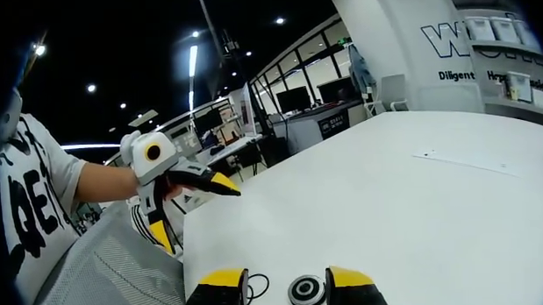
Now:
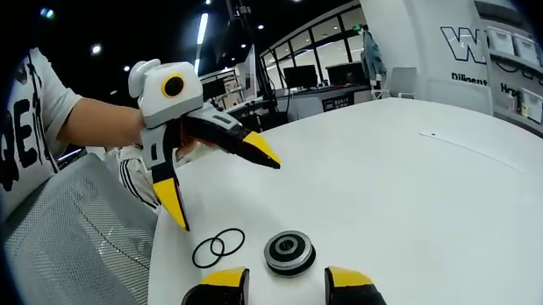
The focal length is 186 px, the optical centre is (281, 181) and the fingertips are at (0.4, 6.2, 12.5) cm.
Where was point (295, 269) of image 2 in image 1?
out of view
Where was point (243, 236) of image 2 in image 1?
[267, 280]
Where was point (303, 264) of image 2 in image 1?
[319, 300]
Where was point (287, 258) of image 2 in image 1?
[306, 297]
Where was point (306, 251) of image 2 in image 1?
[320, 290]
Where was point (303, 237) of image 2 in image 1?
[317, 279]
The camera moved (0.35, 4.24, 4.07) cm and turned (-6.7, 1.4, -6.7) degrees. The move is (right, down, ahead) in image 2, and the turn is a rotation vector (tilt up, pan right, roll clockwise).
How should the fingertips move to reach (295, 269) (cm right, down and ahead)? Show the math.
Same point in image 1: out of view, so can't triangulate
Estimated depth ≈ 14.0 cm
Right of the camera ≈ 1.1 cm
Down from the camera ≈ 7.2 cm
From the fingertips = (right, down, depth) - fingertips = (1.1, 7.2, 14.0) - (0.4, 6.2, 12.5) = (0.7, 1.0, 1.5) cm
Would closing now pinch that exact spot? maybe
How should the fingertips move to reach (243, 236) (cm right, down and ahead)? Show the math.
Same point in image 1: (267, 280)
Lens distortion: too large to triangulate
Estimated depth ≈ 20.5 cm
Right of the camera ≈ -4.3 cm
Down from the camera ≈ 6.3 cm
From the fingertips = (right, down, depth) - fingertips = (-4.3, 6.3, 20.5) - (0.4, 6.2, 12.5) = (-4.7, 0.1, 8.0) cm
Would closing now pinch that exact spot? no
